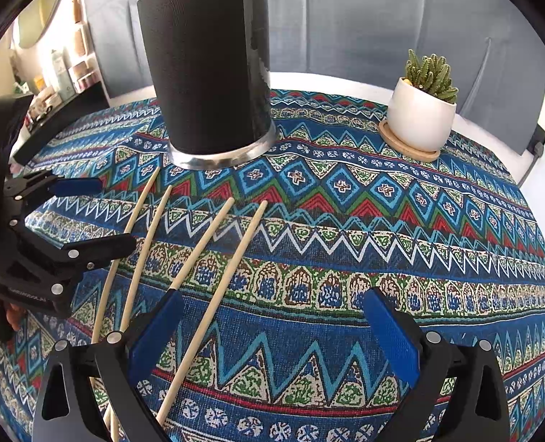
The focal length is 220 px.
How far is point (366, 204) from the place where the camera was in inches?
6.21

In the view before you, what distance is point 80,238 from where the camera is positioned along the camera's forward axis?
0.14 meters

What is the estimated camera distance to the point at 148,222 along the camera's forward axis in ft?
0.49

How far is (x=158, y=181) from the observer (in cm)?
18.0

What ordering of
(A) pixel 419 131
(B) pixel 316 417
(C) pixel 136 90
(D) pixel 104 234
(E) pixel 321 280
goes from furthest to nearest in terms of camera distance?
1. (C) pixel 136 90
2. (A) pixel 419 131
3. (D) pixel 104 234
4. (E) pixel 321 280
5. (B) pixel 316 417

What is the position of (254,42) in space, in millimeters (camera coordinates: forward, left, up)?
(124, 13, 133)

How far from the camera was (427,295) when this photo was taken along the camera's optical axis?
0.364 ft

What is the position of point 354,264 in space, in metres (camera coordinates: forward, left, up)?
(0.127, -0.050, -0.026)

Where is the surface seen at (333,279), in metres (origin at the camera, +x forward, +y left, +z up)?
(0.122, -0.036, -0.034)

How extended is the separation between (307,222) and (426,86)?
0.20 metres

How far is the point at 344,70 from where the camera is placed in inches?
13.12

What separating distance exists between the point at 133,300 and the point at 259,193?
0.382 feet

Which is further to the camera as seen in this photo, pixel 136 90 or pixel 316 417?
pixel 136 90

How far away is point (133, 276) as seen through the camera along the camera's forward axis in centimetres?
12.1

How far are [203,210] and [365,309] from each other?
0.413 ft

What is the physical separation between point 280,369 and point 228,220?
3.94 inches

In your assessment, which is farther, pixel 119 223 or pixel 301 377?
pixel 119 223

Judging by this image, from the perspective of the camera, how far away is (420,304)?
0.11m

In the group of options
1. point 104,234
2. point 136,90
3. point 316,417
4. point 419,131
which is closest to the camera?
point 316,417

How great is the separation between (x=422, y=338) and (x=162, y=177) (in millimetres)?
216

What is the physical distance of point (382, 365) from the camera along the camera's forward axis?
88 millimetres

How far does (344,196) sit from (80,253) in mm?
186
